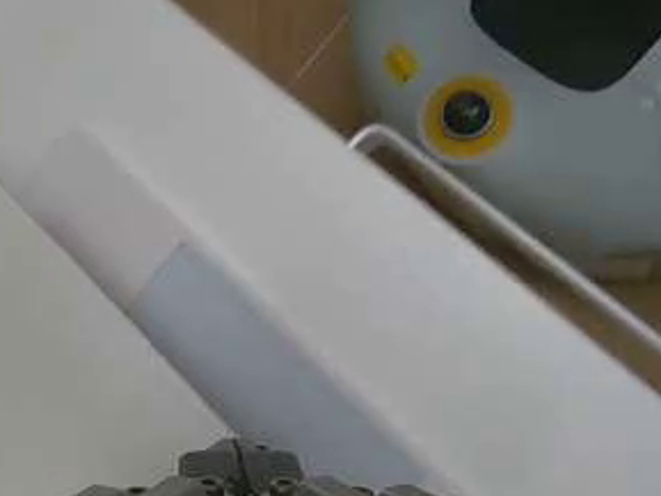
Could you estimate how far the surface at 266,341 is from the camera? 35.3 cm
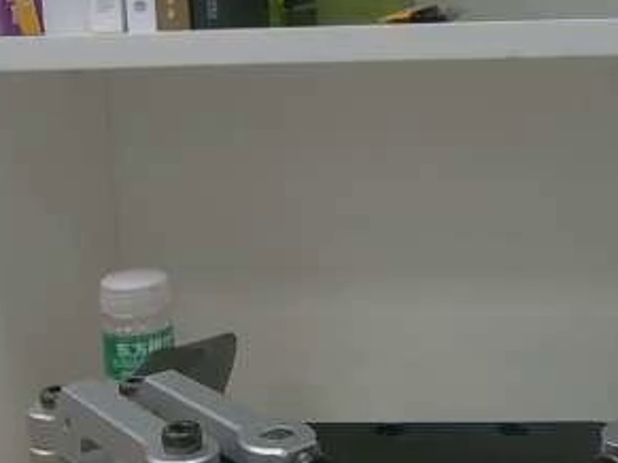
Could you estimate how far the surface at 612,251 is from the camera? 64.2 cm
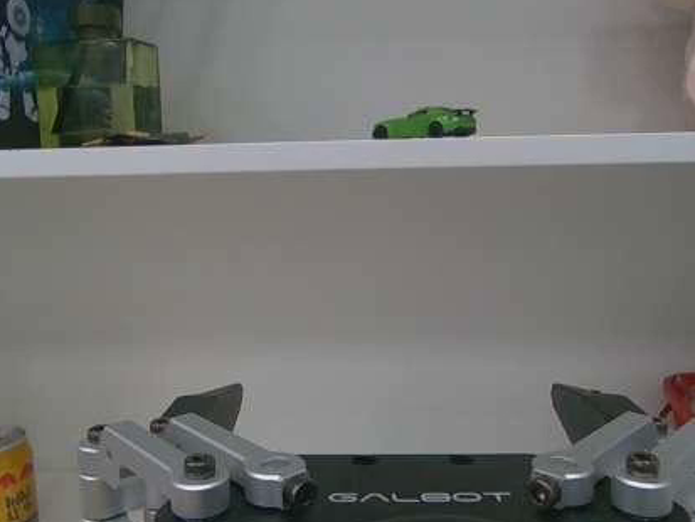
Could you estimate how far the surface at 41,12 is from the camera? 54.2 cm
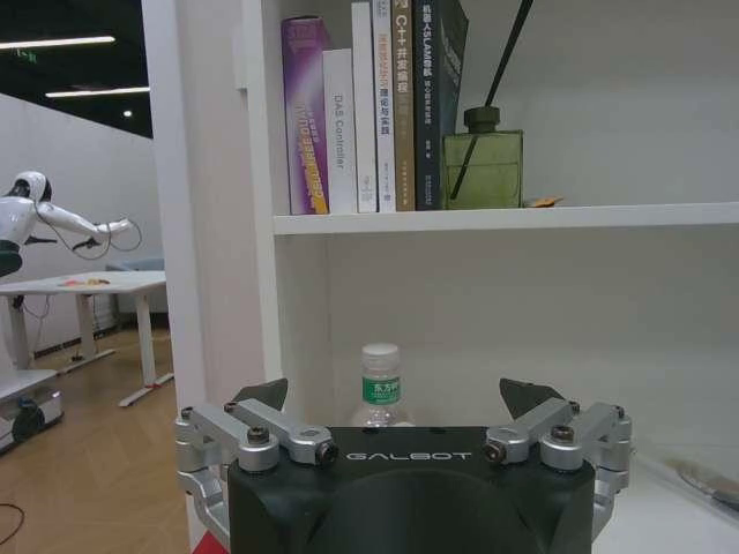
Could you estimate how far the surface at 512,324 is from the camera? 65.8 cm
